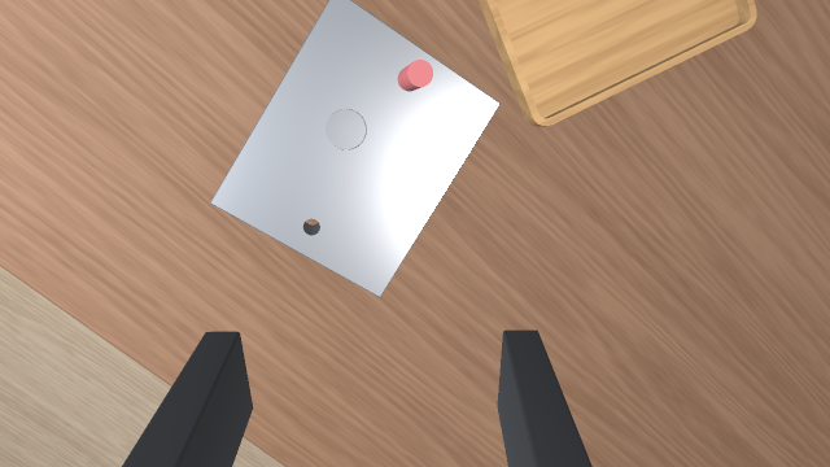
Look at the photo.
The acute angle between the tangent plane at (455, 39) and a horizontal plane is 0 deg.
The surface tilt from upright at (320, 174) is 90 deg.
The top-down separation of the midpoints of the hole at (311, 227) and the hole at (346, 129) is 5.2 cm.
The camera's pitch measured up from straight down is 14 deg.
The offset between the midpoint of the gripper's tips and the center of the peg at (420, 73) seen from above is 8.5 cm.
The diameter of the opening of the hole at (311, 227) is 0.9 cm.
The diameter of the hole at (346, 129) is 2.0 cm.
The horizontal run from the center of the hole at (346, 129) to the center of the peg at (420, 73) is 4.0 cm.
